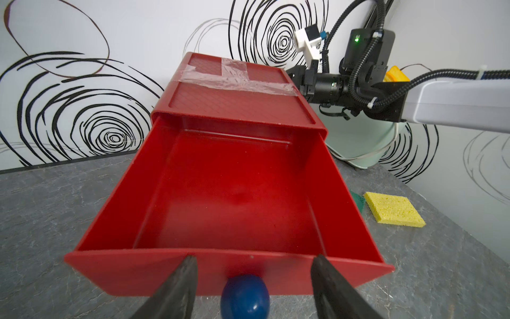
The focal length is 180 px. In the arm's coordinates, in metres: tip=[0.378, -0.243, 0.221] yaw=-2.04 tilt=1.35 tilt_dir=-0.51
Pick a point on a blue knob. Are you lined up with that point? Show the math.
Blue knob: pixel (245, 295)
Where the gripper would land, going straight down: (245, 282)
Error right in the image ≈ 0.000 m
Error up in the image ≈ -0.007 m
Image right, in the arm's axes = (cos(yaw), sin(yaw)) = (cos(-2.04), sin(-2.04)) = (-0.452, -0.892)
Image up, in the arm's axes = (-sin(yaw), cos(yaw)) = (0.892, -0.452)
Move = error right × image right + error up × image up = 0.000 × (-0.452, -0.892) + (-0.007) × (0.892, -0.452) = (-0.006, 0.003) m
Goal = tip + move = (0.378, -0.243) + (-0.006, 0.003) = (0.372, -0.240) m
Distance to move = √((-0.006)² + 0.003²) = 0.007 m
Lined up (within 0.02 m)? 0.007 < 0.02, so yes
